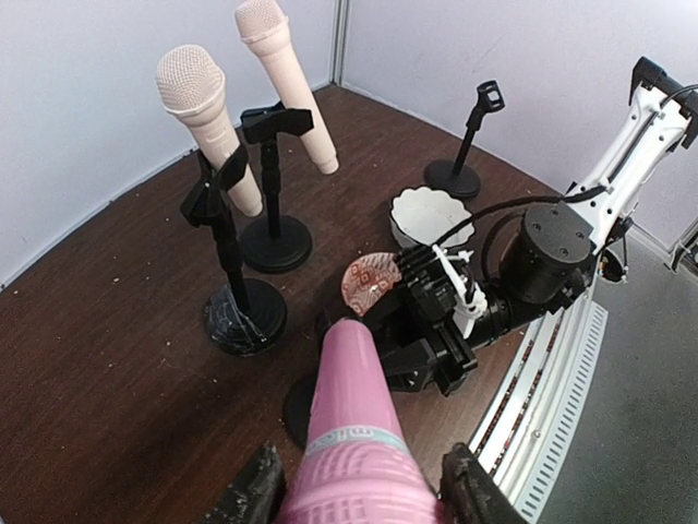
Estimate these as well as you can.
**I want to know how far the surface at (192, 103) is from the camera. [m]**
0.216

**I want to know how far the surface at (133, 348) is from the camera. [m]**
0.418

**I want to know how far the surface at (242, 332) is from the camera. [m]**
0.433

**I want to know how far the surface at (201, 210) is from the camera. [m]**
0.283

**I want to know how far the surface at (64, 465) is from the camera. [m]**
0.306

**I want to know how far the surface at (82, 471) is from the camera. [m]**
0.309

